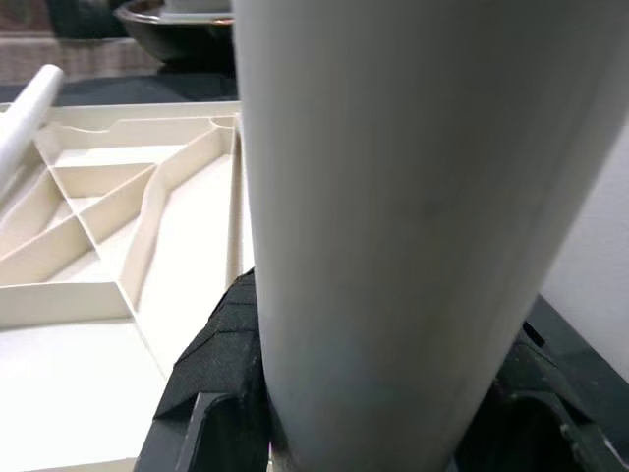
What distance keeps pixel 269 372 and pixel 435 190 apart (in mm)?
37

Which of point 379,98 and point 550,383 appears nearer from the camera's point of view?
point 379,98

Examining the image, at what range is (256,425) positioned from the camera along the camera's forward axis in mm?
62

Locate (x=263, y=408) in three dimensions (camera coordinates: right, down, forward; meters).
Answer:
(-0.008, 0.028, 0.063)

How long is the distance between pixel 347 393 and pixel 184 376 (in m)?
0.03

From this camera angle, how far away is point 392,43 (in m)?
0.04

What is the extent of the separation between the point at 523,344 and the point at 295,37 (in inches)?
2.39

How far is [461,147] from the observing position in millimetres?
42

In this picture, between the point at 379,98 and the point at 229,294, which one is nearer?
the point at 379,98

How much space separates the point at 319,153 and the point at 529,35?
0.076 feet

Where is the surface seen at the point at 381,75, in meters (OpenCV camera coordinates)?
(0.007, -0.016, 0.040)

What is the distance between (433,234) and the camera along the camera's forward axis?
4.6 cm

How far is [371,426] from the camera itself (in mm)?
57

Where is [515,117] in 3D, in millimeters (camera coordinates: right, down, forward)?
(20, -12, 41)

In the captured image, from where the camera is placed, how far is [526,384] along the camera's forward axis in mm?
61

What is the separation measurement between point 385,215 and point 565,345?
0.889 ft

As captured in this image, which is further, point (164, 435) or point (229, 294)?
point (229, 294)

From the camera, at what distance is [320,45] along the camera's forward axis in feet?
0.13

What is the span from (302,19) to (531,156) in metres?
0.03

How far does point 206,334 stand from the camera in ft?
0.22

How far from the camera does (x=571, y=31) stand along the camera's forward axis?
3.7 centimetres
